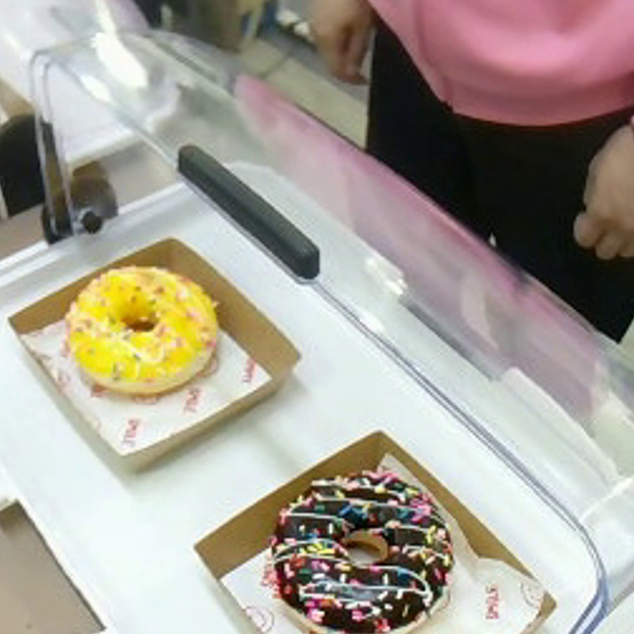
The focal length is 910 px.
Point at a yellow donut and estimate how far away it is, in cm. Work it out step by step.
Location: (142, 328)
Opposite edges: (69, 330), (217, 330)
Span in the image = 217 - 69 = 148 px
Real span ~ 8.9 cm
Distance from the camera = focal length * real span / span in the image = 910 * 8.9 / 148 = 54.7 cm
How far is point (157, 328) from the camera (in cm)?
54.4
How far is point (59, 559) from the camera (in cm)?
46.6
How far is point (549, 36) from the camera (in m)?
0.656
